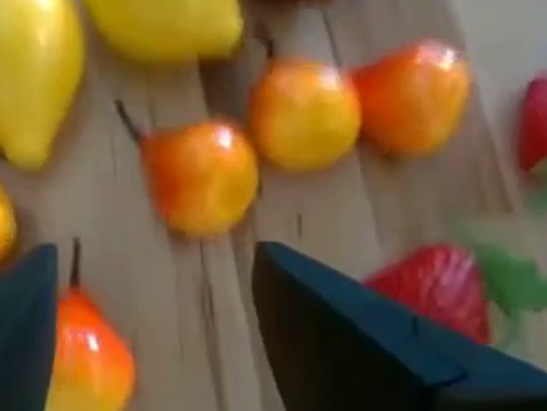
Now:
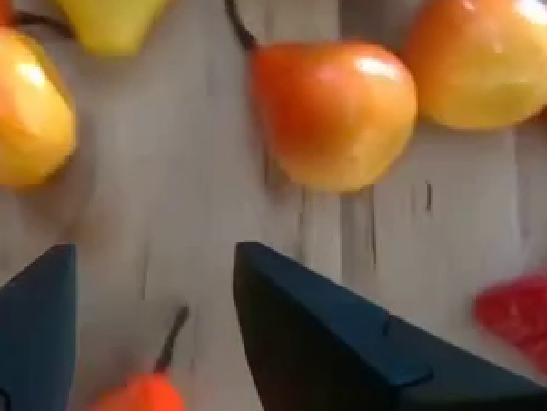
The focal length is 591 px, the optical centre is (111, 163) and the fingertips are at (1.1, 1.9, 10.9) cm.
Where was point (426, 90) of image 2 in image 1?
[265, 147]
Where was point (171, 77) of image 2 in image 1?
[83, 169]
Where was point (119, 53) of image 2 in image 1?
[33, 161]
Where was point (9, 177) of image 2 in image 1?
out of view
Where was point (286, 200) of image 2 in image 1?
[188, 246]
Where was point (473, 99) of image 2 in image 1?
[298, 147]
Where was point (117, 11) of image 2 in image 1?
[24, 132]
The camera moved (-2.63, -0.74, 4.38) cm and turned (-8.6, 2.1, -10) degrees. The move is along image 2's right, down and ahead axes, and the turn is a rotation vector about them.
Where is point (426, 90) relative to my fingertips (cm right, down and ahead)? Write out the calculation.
Same point in image 1: (265, 147)
Lens distortion: small
With the camera's turn undone = (265, 147) rotated by (8.6, -2.1, 10) degrees = (252, 84)
Parallax in x = 252 - 426 = -174 px
Pixels from centre = 252 - 111 = 141 px
Depth = (focal length * move right - pixels from centre * move ahead) / parallax = (591 * (-2.63) - 141 * 4.38) / (-174) = (-1554.33 - 617.58) / (-174) = -2171.91 / (-174) = 12.5 cm
Right of the camera = (x - centre x) * depth / focal length = (426 - 111) * 12.5 / 591 = 6.7 cm
Down from the camera = (y - centre y) * depth / focal length = (90 - 163) * 12.5 / 591 = -1.5 cm
From the fingertips = (right, down, depth) - fingertips = (6.7, -1.5, 12.5) - (1.1, 1.9, 10.9) = (5.6, -3.4, 1.6) cm
Would the fingertips close on that exact spot? no
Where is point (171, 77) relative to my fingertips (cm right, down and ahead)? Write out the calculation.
Same point in image 1: (83, 169)
Lens distortion: small
With the camera's turn undone = (83, 169) rotated by (8.6, -2.1, 10) degrees = (68, 73)
Parallax in x = 68 - 171 = -103 px
Pixels from centre = 68 - 111 = -43 px
Depth = (focal length * move right - pixels from centre * move ahead) / parallax = (591 * (-2.63) - (-43) * 4.38) / (-103) = (-1554.33 - (-188.34)) / (-103) = -1365.99 / (-103) = 13.3 cm
Right of the camera = (x - centre x) * depth / focal length = (171 - 111) * 13.3 / 591 = 1.4 cm
Down from the camera = (y - centre y) * depth / focal length = (77 - 163) * 13.3 / 591 = -1.9 cm
From the fingertips = (right, down, depth) - fingertips = (1.4, -1.9, 13.3) - (1.1, 1.9, 10.9) = (0.3, -3.8, 2.4) cm
Would the fingertips close on that exact spot? no
